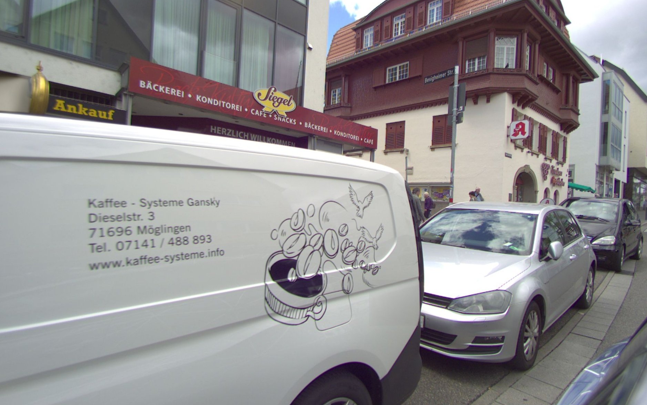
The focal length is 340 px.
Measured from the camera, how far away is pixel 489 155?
51.9 feet

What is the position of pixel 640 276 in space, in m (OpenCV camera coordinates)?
(6.29, 1.40, 6.85)

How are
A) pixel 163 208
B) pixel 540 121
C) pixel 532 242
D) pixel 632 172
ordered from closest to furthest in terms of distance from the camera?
pixel 163 208, pixel 532 242, pixel 540 121, pixel 632 172

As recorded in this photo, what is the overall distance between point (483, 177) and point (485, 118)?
8.65 feet

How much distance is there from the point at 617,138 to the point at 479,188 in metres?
19.9

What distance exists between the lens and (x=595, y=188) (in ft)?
71.8

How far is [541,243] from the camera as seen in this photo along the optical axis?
3.56 meters

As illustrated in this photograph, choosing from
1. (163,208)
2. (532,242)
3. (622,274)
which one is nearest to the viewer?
(163,208)

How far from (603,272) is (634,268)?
1255mm

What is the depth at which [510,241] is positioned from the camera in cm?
386

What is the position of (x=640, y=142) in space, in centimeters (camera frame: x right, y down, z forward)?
(3194, -579, 3470)

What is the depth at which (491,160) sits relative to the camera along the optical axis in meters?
15.7

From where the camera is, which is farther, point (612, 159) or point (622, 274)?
point (612, 159)

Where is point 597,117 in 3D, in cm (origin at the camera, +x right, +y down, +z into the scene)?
(2008, -601, 2514)

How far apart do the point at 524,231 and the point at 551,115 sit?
1801 cm

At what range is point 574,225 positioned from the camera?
4.79 m

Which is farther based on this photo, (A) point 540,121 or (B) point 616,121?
(B) point 616,121

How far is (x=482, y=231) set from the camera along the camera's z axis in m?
5.09

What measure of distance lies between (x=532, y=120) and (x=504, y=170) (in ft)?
12.3

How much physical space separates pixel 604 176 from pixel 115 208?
3369cm

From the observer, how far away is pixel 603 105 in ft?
84.2

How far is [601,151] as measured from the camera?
83.5 ft
